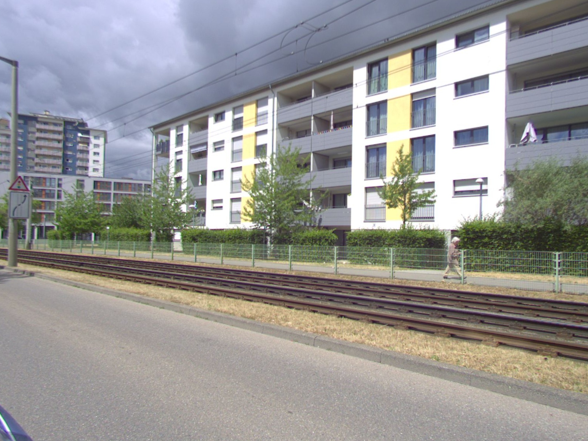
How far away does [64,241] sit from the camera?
3697cm

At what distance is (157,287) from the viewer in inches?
456

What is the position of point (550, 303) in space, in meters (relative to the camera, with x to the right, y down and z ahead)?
(6.09, 1.92, 8.98)

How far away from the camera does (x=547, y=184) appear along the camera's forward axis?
1548 centimetres

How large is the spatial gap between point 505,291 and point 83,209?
44.9m

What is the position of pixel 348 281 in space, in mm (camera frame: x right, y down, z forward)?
(1868, 2005, 13096)

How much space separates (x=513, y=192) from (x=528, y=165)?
4074mm

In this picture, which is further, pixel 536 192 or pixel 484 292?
pixel 536 192

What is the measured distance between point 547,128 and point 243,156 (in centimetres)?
2307

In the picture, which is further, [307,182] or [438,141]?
[307,182]

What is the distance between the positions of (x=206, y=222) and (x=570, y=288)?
32417mm

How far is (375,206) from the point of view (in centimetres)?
2531

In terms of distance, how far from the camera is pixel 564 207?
13867mm

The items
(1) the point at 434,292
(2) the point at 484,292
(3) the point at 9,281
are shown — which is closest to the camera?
(2) the point at 484,292

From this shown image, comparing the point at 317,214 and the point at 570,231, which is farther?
the point at 317,214

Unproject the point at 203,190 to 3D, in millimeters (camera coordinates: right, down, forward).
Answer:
(-8929, -2910, 39006)

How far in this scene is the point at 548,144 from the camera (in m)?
18.6

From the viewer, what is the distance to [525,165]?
1595 centimetres

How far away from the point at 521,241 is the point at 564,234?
4.90 feet

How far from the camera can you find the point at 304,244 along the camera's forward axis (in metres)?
23.4

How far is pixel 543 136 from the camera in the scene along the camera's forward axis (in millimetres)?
22300

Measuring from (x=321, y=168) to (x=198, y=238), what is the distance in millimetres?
11056

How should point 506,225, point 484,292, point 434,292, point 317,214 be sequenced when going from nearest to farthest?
point 484,292, point 434,292, point 506,225, point 317,214
